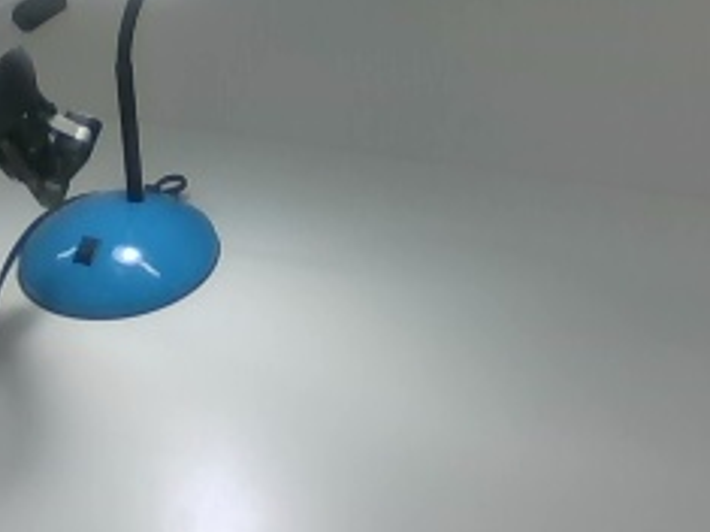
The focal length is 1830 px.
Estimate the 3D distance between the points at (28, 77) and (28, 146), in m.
0.057
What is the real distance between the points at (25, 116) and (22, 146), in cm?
4.1
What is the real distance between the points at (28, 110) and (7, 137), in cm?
3.1
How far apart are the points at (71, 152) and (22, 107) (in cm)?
4.6
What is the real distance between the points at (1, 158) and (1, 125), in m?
0.073
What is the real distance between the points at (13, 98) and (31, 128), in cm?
3.4
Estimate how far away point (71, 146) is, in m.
1.108
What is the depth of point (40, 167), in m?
1.152
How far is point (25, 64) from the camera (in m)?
1.076
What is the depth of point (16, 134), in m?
1.110
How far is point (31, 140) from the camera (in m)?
1.112
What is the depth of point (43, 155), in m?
1.162
